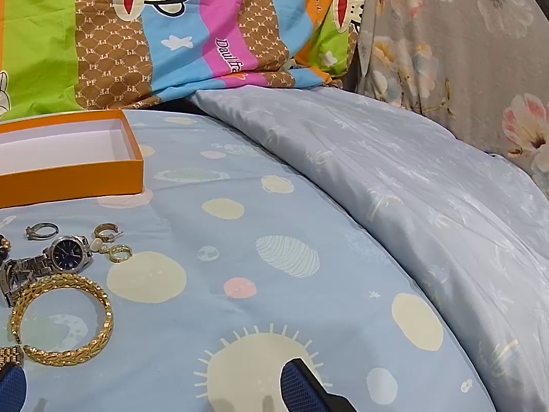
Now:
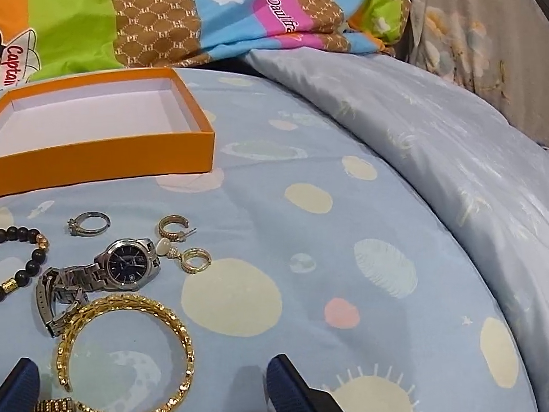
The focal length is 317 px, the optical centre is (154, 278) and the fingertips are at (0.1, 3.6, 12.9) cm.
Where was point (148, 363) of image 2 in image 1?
[78, 323]
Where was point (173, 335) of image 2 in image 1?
[99, 304]
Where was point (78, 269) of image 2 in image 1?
[31, 259]
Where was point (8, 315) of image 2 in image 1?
out of view
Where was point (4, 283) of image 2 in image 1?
out of view
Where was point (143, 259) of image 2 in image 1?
[79, 251]
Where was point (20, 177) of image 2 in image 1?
out of view
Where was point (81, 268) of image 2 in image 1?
[33, 258]
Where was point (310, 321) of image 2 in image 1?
[211, 293]
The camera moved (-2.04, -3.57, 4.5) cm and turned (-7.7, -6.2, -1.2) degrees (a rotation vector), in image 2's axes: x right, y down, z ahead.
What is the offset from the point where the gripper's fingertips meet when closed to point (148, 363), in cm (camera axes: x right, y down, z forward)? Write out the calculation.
In image 1: (78, 323)
Lens distortion: small
Without the rotation = (78, 323) rotated by (7.7, 6.2, 1.2) degrees = (114, 278)
Parallax in y = 278 - 363 = -85 px
Pixels from centre = 278 - 278 = 0 px
Depth = (focal length * move down - pixels from centre * move ahead) / parallax = (317 * (-3.57) - 0 * 4.5) / (-85) = (-1131.69 - 0) / (-85) = -1131.69 / (-85) = 13.3 cm
Right of the camera = (x - centre x) * depth / focal length = (148 - 154) * 13.3 / 317 = -0.3 cm
Down from the camera = (y - centre y) * depth / focal length = (363 - 278) * 13.3 / 317 = 3.6 cm
Offset = (right, down, depth) - fingertips = (-0.3, 3.6, 13.3) - (0.1, 3.6, 12.9) = (-0.4, 0.0, 0.4) cm
Between the fingers? yes
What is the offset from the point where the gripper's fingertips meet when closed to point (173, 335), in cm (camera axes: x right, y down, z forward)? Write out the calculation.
In image 1: (99, 304)
Lens distortion: small
Without the rotation = (99, 304) rotated by (7.7, 6.2, 1.2) degrees = (134, 260)
Parallax in y = 260 - 335 = -75 px
Pixels from centre = 260 - 278 = -18 px
Depth = (focal length * move down - pixels from centre * move ahead) / parallax = (317 * (-3.57) - (-18) * 4.5) / (-75) = (-1131.69 - (-81)) / (-75) = -1050.69 / (-75) = 14.0 cm
Right of the camera = (x - centre x) * depth / focal length = (173 - 154) * 14.0 / 317 = 0.8 cm
Down from the camera = (y - centre y) * depth / focal length = (335 - 278) * 14.0 / 317 = 2.5 cm
Offset = (right, down, depth) - fingertips = (0.8, 2.5, 14.0) - (0.1, 3.6, 12.9) = (0.7, -1.1, 1.1) cm
Between the fingers? maybe
